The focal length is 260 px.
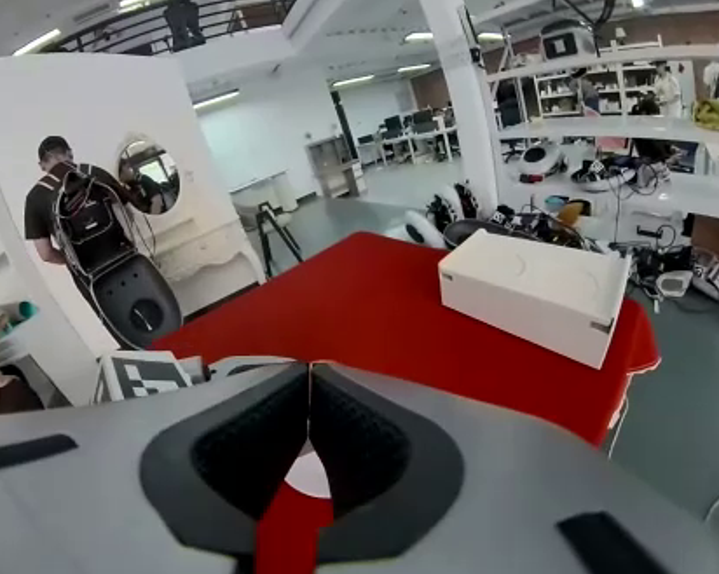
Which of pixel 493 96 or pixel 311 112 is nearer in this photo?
pixel 493 96

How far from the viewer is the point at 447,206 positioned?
1.929 m

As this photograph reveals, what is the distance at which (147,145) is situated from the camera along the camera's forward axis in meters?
1.353

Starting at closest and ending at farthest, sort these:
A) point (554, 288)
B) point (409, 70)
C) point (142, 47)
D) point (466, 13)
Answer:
point (554, 288), point (466, 13), point (142, 47), point (409, 70)

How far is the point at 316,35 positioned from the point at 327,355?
392.3cm

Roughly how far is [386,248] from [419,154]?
6.621m

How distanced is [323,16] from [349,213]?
2.601m

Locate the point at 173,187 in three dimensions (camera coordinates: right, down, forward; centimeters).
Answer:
(-138.3, -71.3, 157.1)

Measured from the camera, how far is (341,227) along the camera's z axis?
3327mm

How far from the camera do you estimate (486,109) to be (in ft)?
5.429

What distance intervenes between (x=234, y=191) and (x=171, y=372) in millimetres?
4489

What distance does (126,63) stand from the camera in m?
1.023

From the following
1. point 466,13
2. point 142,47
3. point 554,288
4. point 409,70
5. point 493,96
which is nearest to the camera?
point 554,288

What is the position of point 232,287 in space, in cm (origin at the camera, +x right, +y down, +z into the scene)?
(-103.2, 2.3, 201.7)

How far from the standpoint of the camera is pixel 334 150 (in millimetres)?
4633

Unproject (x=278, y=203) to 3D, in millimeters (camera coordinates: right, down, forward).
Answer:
(-1438, -1485, 4380)

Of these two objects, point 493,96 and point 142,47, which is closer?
point 493,96

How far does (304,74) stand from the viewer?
12.774 ft

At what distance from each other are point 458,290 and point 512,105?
595.2 cm

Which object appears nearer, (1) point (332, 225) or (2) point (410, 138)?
(1) point (332, 225)

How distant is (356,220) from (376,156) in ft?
11.562

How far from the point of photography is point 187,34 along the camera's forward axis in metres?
2.073

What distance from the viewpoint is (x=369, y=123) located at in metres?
5.699
